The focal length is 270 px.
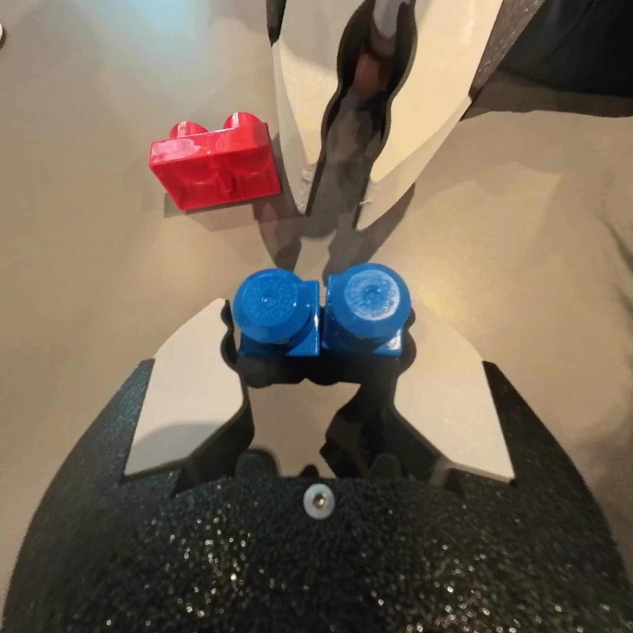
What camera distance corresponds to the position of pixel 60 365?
143 mm

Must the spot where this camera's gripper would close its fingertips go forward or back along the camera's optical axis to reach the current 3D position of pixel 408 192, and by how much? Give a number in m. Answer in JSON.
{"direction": "forward", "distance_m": 0.019}

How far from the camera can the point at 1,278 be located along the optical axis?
159 millimetres

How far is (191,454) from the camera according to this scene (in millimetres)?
61

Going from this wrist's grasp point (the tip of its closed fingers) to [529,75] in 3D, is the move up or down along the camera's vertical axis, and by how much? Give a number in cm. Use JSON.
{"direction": "up", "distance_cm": 15.5}

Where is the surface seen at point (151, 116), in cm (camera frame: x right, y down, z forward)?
(-11.7, -14.3, 18.9)

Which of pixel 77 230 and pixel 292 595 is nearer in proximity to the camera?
pixel 292 595

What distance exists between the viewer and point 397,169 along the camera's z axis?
0.323 feet

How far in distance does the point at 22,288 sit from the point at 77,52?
200 mm

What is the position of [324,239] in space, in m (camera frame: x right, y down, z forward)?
(0.005, -0.045, 0.157)

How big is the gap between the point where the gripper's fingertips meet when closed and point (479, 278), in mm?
90

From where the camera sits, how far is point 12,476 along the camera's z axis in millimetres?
129

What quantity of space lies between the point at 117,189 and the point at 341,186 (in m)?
0.145

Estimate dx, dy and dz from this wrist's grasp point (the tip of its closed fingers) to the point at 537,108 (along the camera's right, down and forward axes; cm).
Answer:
(14.5, -12.9, 3.1)

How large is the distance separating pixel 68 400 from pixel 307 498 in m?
0.155

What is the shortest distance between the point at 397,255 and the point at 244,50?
20.3 cm

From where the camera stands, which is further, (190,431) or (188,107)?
(188,107)

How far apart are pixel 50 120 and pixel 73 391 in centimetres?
19.9

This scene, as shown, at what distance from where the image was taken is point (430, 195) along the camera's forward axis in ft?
0.532

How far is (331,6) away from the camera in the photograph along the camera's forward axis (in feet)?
0.288

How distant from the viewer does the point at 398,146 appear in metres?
0.096

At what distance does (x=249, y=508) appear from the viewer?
4.9 centimetres

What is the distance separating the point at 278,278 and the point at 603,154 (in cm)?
22.0

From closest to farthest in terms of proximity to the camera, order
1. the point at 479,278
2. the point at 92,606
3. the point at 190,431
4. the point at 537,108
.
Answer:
the point at 92,606 < the point at 190,431 < the point at 479,278 < the point at 537,108

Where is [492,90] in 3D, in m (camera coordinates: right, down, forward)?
(0.120, -0.155, 0.182)

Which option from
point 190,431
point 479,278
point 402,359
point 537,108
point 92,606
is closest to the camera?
point 92,606

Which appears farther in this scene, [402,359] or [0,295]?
[0,295]
